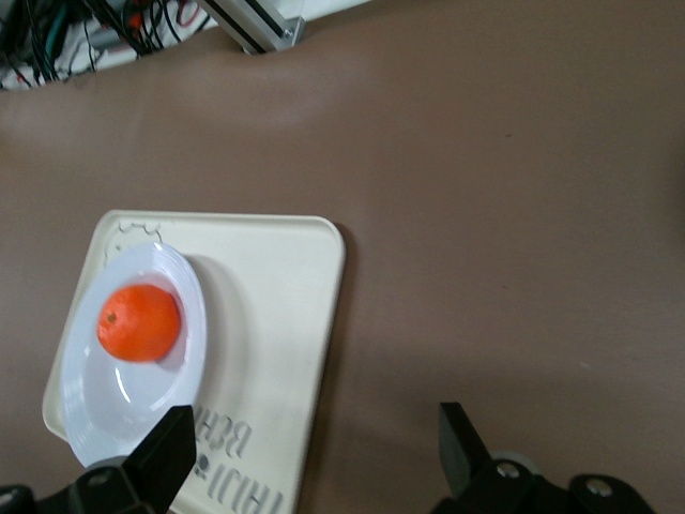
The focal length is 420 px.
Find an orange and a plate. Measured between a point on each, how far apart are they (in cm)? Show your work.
Orange: at (139, 321), depth ≈ 37.0 cm
Plate: at (115, 398), depth ≈ 43.9 cm
Offset across the image ≈ 11.2 cm
Depth offset = 43.9 − 37.0 = 6.9 cm
Total distance = √(offset across the image² + depth offset²) = √(11.2² + 6.9²) = 13.2 cm
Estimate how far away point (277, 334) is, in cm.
34.9
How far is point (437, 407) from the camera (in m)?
0.272
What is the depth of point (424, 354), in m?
0.286
